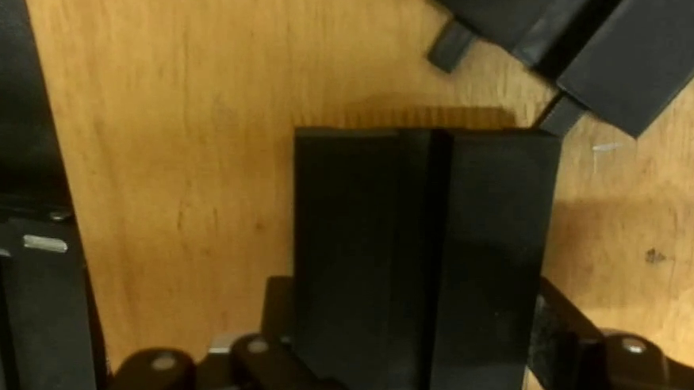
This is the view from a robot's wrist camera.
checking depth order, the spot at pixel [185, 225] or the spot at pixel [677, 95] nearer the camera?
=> The spot at pixel [677, 95]
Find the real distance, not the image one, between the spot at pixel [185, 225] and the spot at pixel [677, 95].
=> 5.5 in
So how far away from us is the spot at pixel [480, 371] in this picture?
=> 6.1 in
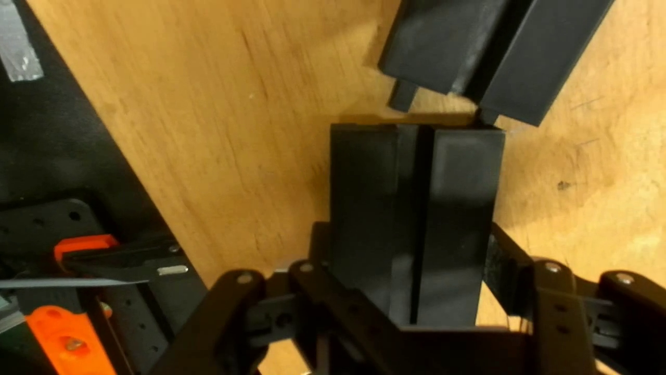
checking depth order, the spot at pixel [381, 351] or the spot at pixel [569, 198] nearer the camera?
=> The spot at pixel [381, 351]
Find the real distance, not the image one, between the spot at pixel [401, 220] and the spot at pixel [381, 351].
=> 3.2 in
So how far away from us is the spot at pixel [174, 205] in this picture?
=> 6.7 in
